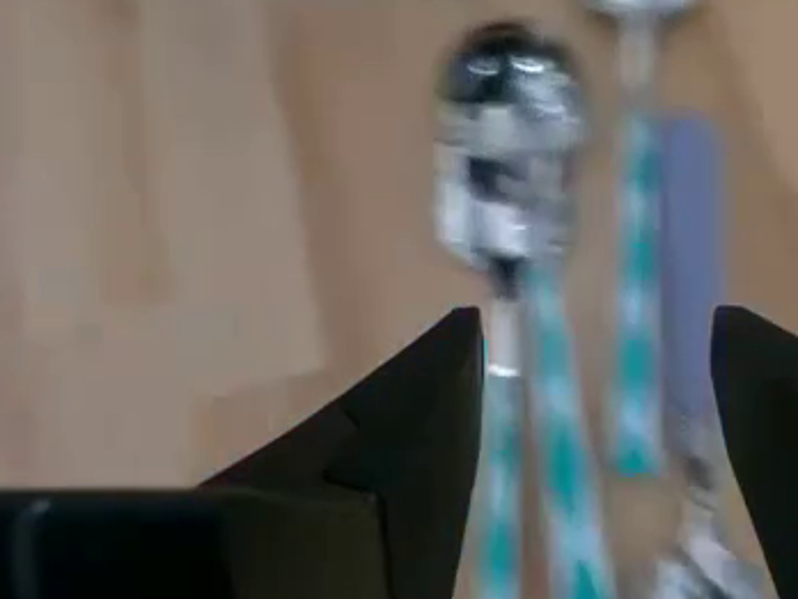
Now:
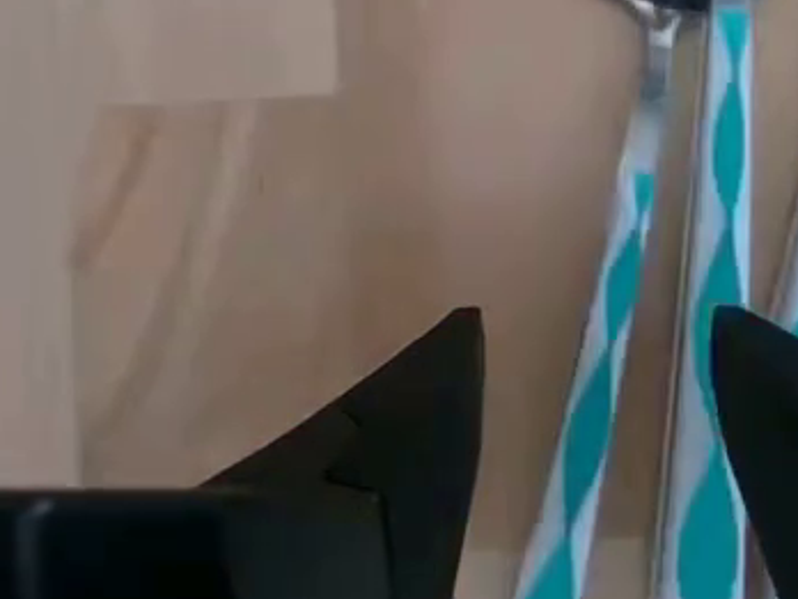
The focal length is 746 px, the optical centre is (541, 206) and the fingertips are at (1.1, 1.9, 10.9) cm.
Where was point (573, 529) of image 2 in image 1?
out of view
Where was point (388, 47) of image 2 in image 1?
[346, 328]
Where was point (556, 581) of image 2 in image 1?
out of view
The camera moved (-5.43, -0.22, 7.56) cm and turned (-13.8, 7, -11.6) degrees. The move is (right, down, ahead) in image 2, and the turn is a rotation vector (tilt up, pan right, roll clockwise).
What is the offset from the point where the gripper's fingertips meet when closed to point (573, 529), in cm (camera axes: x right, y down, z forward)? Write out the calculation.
In image 1: out of view, so can't triangulate
Estimated depth ~ 12.2 cm
Right of the camera = (x - centre x) * depth / focal length = (573 - 541) * 12.2 / 746 = 0.5 cm
Down from the camera = (y - centre y) * depth / focal length = (529 - 206) * 12.2 / 746 = 5.3 cm
Offset = (right, down, depth) - fingertips = (0.5, 5.3, 12.2) - (1.1, 1.9, 10.9) = (-0.6, 3.4, 1.3) cm
Between the fingers? no
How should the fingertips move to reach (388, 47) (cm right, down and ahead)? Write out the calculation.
In image 1: (346, 328)
Lens distortion: small
Without the rotation = (346, 328) rotated by (13.8, -7, 11.6) degrees = (243, 97)
Disparity in x = 243 - 388 = -145 px
Pixels from centre = 243 - 541 = -298 px
Depth = (focal length * move right - pixels from centre * move ahead) / disparity = (746 * (-5.43) - (-298) * 7.56) / (-145) = (-4050.78 - (-2252.88)) / (-145) = -1797.9 / (-145) = 12.4 cm
Right of the camera = (x - centre x) * depth / focal length = (388 - 541) * 12.4 / 746 = -2.5 cm
Down from the camera = (y - centre y) * depth / focal length = (47 - 206) * 12.4 / 746 = -2.6 cm
Offset = (right, down, depth) - fingertips = (-2.5, -2.6, 12.4) - (1.1, 1.9, 10.9) = (-3.6, -4.5, 1.5) cm
Between the fingers? no
